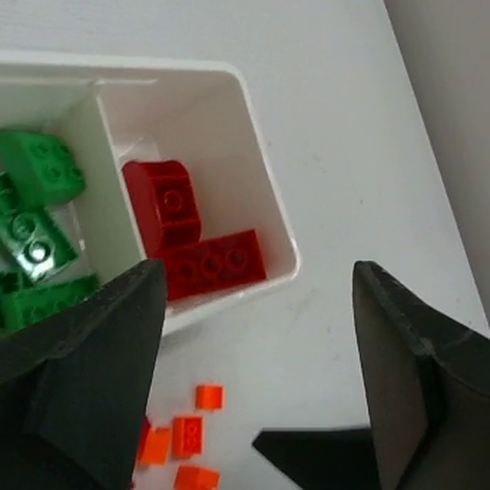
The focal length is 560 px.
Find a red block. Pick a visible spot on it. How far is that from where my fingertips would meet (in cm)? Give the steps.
Where the fingertips would meet: pixel (266, 272), depth ≈ 14.9 cm
Red block: pixel (159, 188), depth ≈ 34.7 cm
Forward = object depth - fingertip depth = 34.7 - 14.9 = 19.8 cm
Right of the fingertips ≈ -7.4 cm
Down from the fingertips ≈ -3.1 cm
Straight-line distance = sqrt(forward^2 + right^2 + down^2) = sqrt(19.8^2 + (-7.4)^2 + (-3.1)^2) = 21.4 cm
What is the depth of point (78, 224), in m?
0.339
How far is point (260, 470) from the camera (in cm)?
39.2
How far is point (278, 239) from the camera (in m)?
0.346
